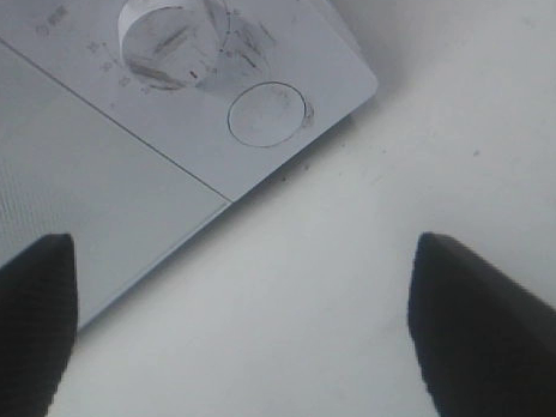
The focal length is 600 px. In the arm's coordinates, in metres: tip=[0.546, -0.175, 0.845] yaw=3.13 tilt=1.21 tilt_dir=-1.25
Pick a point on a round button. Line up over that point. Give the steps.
Round button: pixel (267, 114)
Where the gripper would land: (474, 409)
Offset right in the image ~ -0.043 m
Offset up in the image ~ 0.121 m
Image right, in the arm's axes = (cos(yaw), sin(yaw)) = (cos(3.13), sin(3.13)) = (-1.000, 0.012)
Image up, in the arm's axes = (-sin(yaw), cos(yaw)) = (-0.012, -1.000)
Move = offset right * image right + offset up * image up = -0.043 * (-1.000, 0.012) + 0.121 * (-0.012, -1.000) = (0.042, -0.122) m
New position = tip + move = (0.546, -0.175) + (0.042, -0.122) = (0.588, -0.297) m
Length of the move = sqrt(0.042**2 + (-0.122)**2) = 0.129 m
Already lined up (within 0.02 m)? 0.129 >= 0.02, so no
